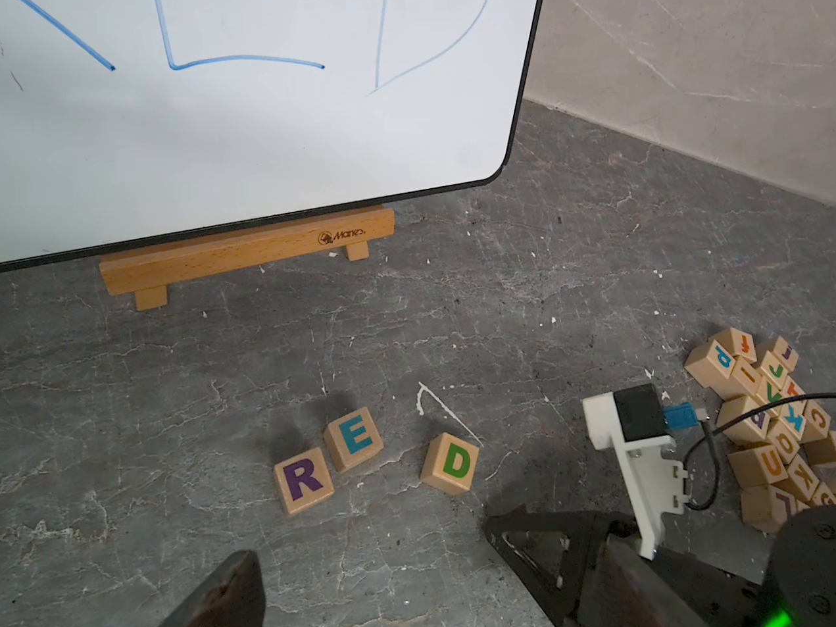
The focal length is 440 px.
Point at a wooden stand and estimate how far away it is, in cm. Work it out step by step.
Position in the image: (138, 272)
Edges: (106, 287), (394, 223)
Apparent size = sqrt((394 - 106)^2 + (287 - 223)^2) = 295 px
True size ≈ 18.9 cm
Depth = focal length * true size / apparent size = 440 * 18.9 / 295 = 28.2 cm
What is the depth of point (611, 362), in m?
0.432
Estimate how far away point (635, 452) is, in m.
0.270
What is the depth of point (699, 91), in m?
0.577
